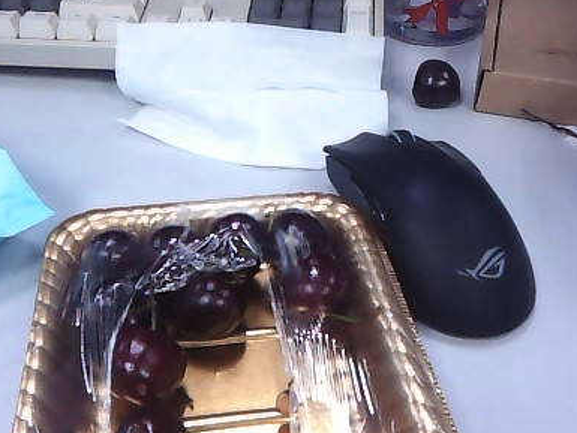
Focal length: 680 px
**What's the distance to pixel x=126, y=243 from the camera position? A rough figure will do.**
approximately 287 mm

**What's the distance to pixel x=382, y=244 from the camera position? A rough figure will do.**
approximately 296 mm

**What's the distance to pixel x=328, y=63 from the camera position? A rough figure will do.**
approximately 388 mm

**What's the distance to pixel x=510, y=186 from the camera position? A rough figure will do.**
approximately 366 mm

**What's the distance to pixel x=240, y=306 from the camera position? A rough figure will do.**
approximately 277 mm

**What's the distance to pixel x=316, y=6 from the camera position? A rough figure will do.**
approximately 419 mm

**Q: distance between pixel x=240, y=306 and pixel x=510, y=186? A rough figure will do.**
approximately 171 mm

**200 mm: is pixel x=406, y=348 farther than that from the camera? Answer yes or no.**
yes

